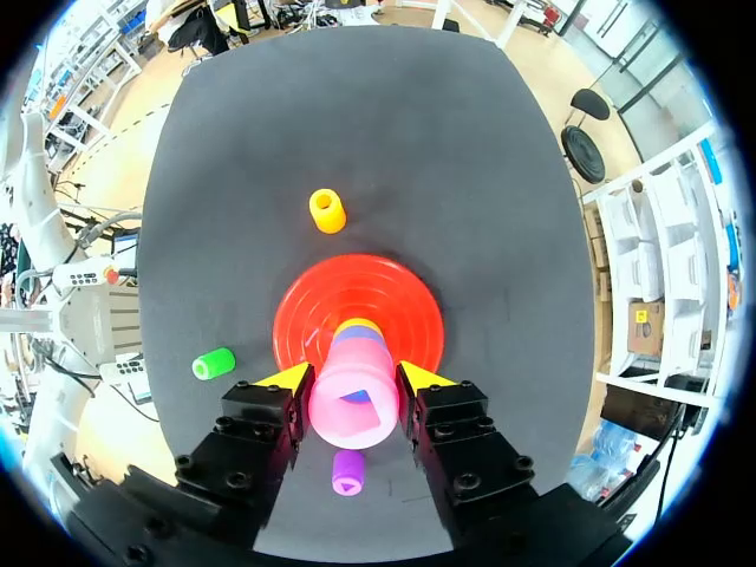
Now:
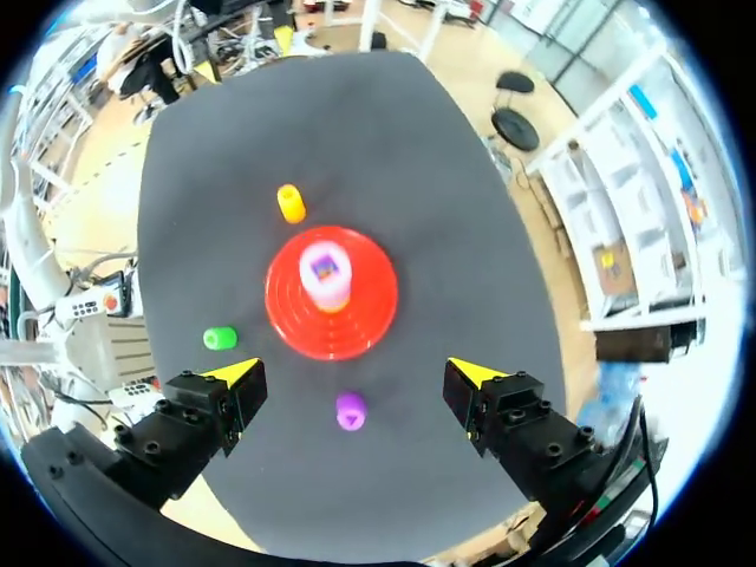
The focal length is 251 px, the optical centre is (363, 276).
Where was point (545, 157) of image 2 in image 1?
[605, 190]
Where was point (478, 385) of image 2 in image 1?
on the gripper
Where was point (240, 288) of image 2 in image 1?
[247, 306]
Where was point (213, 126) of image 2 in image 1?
[248, 94]
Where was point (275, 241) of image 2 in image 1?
[300, 255]
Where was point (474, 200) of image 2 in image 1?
[548, 248]
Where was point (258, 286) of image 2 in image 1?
[268, 308]
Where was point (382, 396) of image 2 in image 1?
[387, 455]
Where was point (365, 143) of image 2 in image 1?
[433, 146]
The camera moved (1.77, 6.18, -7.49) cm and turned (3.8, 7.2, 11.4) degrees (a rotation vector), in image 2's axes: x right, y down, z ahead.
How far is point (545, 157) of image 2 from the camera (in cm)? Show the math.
Match in image 1: (605, 190)
Lens distortion: too large to triangulate
Depth ≈ 108.3 cm
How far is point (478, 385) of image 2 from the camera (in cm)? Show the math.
Match in image 1: it moves with the camera, so can't triangulate
Depth ≈ 7.9 cm
